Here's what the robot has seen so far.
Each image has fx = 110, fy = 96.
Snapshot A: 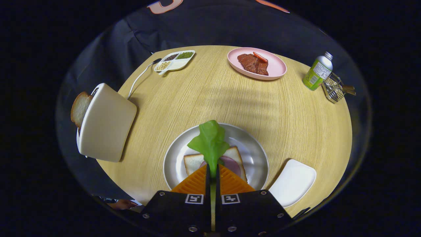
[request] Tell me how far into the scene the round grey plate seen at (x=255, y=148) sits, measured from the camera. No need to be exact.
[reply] 19 centimeters.
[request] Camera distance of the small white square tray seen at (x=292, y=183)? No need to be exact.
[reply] 15 centimeters.
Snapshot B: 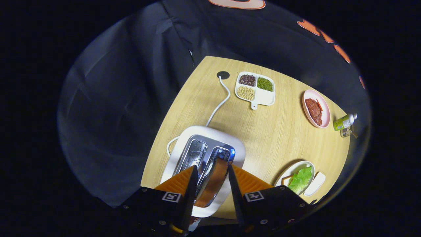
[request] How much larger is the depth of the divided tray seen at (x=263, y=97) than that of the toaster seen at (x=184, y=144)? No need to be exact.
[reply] 18 centimeters.
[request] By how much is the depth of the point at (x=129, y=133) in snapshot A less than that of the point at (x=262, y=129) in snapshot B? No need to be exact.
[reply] 8 centimeters.
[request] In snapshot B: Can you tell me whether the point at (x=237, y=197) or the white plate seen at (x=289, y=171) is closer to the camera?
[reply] The point at (x=237, y=197).
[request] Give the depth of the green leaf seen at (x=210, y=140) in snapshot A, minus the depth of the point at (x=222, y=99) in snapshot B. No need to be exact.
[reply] -24 centimeters.
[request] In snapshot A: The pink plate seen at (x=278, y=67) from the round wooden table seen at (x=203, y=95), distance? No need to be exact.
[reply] 28 centimeters.
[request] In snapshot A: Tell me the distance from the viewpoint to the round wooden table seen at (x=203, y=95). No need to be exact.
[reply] 27 centimeters.
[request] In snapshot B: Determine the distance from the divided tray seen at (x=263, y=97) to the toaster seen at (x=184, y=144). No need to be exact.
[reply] 33 centimeters.
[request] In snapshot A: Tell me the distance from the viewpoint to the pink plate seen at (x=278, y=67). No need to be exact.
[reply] 28 centimeters.
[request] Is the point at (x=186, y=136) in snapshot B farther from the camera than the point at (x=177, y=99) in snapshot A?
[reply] No.
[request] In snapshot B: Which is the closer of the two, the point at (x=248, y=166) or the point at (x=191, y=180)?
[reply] The point at (x=191, y=180).
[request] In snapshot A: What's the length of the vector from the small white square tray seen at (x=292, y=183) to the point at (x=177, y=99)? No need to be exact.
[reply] 38 centimeters.
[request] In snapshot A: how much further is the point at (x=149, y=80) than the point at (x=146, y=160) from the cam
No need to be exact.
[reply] 12 centimeters.
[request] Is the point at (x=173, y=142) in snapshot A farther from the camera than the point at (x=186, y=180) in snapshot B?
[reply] Yes.
